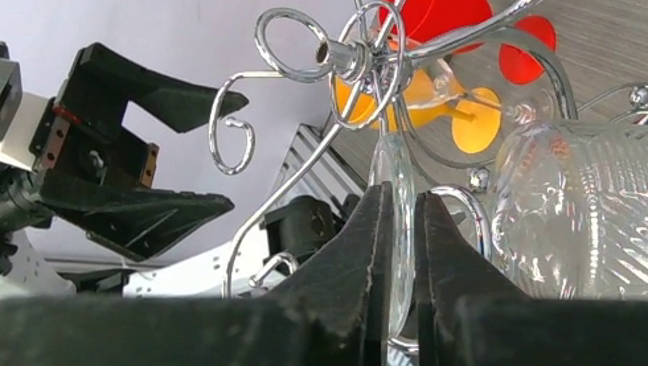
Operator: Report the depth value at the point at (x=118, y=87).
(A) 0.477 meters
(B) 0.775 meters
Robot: A
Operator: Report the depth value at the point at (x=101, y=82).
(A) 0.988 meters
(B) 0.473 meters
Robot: B
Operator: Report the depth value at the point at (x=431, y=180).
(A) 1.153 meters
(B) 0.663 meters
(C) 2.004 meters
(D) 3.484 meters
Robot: B
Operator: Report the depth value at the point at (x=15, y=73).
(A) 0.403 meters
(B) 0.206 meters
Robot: A
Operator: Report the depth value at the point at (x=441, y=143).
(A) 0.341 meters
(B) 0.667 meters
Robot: B
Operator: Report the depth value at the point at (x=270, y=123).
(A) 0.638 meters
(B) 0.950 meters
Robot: B
